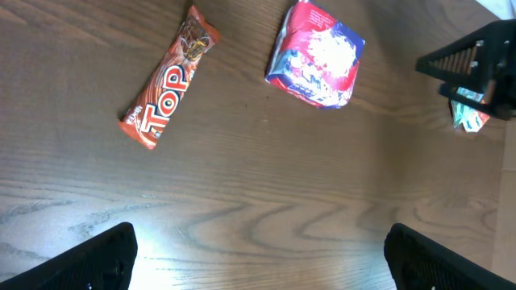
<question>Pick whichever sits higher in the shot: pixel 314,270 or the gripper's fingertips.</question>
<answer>the gripper's fingertips</answer>
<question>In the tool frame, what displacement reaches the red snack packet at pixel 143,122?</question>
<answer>13.4 cm to the left; 3.6 cm down; 21.1 cm forward</answer>
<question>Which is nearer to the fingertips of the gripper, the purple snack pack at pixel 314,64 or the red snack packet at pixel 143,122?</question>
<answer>the red snack packet</answer>
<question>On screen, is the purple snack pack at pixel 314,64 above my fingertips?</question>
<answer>yes</answer>
